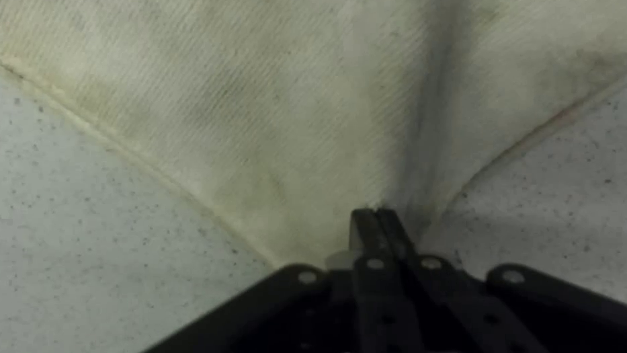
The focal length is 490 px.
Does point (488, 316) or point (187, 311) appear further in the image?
point (187, 311)

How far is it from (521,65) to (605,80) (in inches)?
1.20

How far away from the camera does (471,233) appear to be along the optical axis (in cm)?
22.6

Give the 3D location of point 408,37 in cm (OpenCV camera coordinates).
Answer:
(3.3, -4.8, 17.4)

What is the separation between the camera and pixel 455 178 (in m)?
0.207

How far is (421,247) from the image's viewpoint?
23.0 centimetres

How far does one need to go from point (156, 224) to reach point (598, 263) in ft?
0.666

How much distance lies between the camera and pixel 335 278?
0.129m

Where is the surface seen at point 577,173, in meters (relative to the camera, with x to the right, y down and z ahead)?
(0.107, -0.001, 0.209)

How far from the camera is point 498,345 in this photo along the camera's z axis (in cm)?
9.2

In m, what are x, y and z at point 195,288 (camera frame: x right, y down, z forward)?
(-0.060, 0.057, 0.248)

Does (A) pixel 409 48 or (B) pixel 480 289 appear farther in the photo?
(A) pixel 409 48

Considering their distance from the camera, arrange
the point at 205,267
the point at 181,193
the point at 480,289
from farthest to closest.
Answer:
the point at 205,267 > the point at 181,193 > the point at 480,289

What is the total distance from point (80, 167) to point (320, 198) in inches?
4.27

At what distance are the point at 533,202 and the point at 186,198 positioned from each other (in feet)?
0.494

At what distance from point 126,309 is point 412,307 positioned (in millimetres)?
201

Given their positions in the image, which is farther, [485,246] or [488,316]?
[485,246]

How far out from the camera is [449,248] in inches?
9.05

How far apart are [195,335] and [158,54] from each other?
0.396 feet

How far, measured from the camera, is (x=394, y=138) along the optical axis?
190mm

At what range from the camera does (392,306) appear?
103mm

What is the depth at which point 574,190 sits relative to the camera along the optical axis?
0.213 metres

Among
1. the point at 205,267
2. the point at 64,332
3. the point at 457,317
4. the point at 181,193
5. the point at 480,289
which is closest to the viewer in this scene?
the point at 457,317
